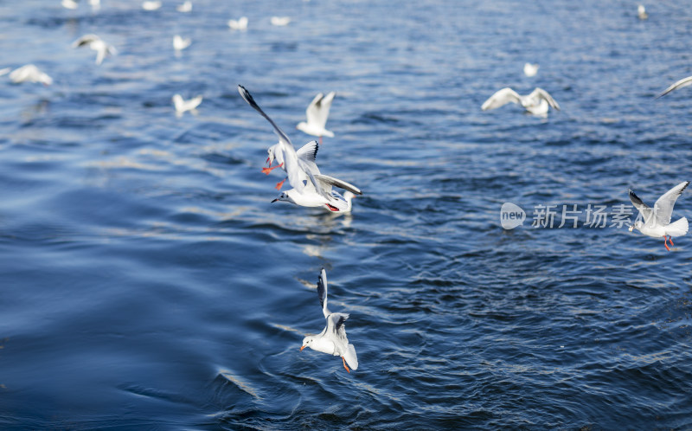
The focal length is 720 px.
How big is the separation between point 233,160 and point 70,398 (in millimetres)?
9113

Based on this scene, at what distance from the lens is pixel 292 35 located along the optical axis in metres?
31.0

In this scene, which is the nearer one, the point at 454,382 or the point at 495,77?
the point at 454,382

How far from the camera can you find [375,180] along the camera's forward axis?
14.7 meters

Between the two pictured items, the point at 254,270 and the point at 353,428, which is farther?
the point at 254,270

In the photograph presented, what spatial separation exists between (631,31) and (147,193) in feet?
68.8

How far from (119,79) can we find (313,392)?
19.2 m

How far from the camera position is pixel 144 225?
1251 centimetres

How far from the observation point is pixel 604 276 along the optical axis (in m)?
10.2

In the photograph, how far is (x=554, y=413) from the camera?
7445mm

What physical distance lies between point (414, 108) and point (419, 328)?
456 inches

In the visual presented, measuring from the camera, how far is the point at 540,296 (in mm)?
9844

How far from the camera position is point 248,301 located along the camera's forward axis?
32.8 ft

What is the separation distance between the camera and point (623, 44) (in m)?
25.5

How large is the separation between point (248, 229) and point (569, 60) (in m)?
15.7

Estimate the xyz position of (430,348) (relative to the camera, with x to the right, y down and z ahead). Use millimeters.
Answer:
(1014, 1597, 8688)

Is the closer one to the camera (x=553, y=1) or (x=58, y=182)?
(x=58, y=182)

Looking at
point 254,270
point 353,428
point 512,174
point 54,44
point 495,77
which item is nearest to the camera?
point 353,428

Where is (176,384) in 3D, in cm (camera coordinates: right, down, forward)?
(-188, 188, 802)

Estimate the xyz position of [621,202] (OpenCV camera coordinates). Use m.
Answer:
(4.86, -0.24, 12.75)

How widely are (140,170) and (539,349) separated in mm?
10026

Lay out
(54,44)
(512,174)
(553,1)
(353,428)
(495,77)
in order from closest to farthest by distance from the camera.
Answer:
(353,428) < (512,174) < (495,77) < (54,44) < (553,1)

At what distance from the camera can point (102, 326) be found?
9.21 m
